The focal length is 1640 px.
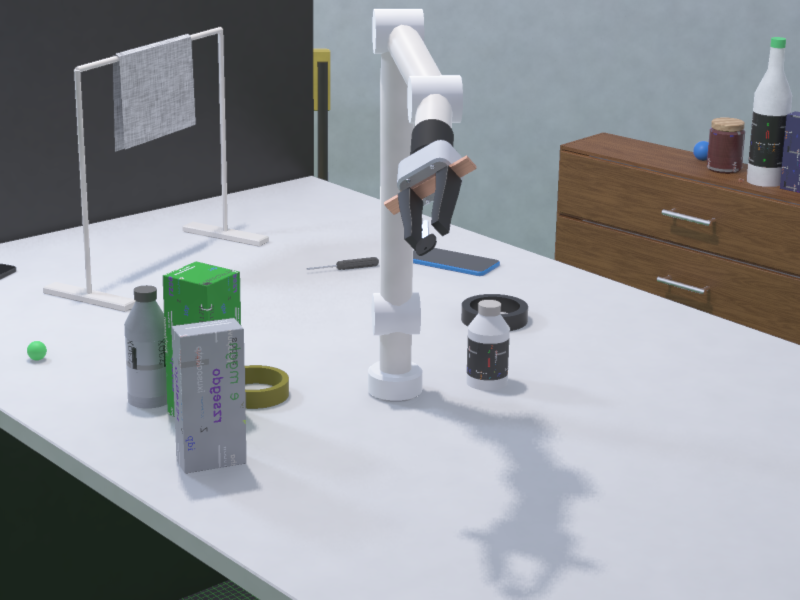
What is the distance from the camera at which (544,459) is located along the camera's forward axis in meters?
2.027

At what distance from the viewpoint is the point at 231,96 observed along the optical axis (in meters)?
3.035

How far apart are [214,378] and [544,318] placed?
0.698 meters

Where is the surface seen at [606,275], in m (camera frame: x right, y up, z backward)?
(0.462, 0.055, -3.670)

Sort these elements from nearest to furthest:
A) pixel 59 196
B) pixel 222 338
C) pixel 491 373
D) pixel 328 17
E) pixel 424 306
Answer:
pixel 222 338 → pixel 491 373 → pixel 424 306 → pixel 59 196 → pixel 328 17

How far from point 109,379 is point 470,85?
109.10 inches

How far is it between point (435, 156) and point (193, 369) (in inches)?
15.25

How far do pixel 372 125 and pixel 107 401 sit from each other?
2.795m

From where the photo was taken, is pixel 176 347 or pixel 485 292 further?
pixel 485 292

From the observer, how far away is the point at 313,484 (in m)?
1.954

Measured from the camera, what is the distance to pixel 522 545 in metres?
1.820

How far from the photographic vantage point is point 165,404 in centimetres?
216.5

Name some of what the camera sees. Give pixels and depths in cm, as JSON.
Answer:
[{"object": "phone", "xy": [456, 262], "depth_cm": 270.2}, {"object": "bottle", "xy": [488, 348], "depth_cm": 220.4}]

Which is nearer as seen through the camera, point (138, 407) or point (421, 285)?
point (138, 407)

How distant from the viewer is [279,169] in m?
3.158

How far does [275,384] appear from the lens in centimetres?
222.6

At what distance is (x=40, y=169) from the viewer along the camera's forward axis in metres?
2.808

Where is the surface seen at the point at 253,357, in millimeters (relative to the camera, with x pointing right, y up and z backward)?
(-208, -82, -2325)
